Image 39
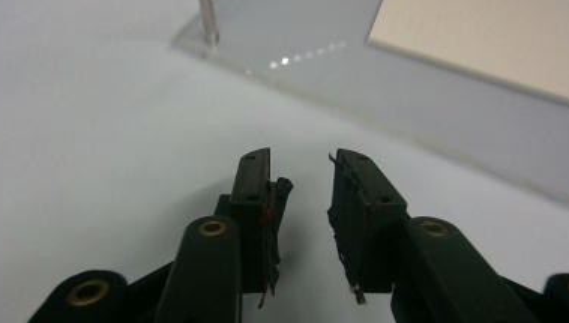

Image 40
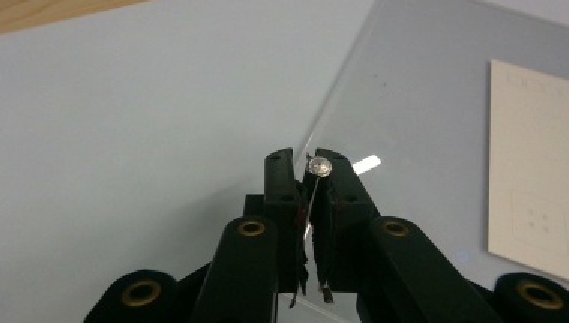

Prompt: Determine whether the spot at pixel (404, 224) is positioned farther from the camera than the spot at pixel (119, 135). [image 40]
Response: No.

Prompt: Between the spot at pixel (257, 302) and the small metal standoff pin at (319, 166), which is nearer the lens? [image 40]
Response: The spot at pixel (257, 302).

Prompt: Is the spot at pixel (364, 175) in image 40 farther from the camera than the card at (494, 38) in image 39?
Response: No.

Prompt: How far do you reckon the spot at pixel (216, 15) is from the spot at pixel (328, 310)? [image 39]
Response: Around 6.3 inches.

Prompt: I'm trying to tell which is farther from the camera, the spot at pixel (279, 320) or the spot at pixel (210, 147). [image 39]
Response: The spot at pixel (210, 147).

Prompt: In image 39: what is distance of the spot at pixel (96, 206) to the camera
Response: Around 4.8 inches.

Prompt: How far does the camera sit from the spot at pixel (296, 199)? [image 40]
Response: Around 3.3 inches.

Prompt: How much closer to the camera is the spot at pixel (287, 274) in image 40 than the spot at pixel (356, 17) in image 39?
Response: 4.3 inches.

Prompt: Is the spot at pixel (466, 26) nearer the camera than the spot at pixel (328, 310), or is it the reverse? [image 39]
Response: The spot at pixel (328, 310).

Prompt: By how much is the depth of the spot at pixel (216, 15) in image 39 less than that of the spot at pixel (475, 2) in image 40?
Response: 2.7 inches.

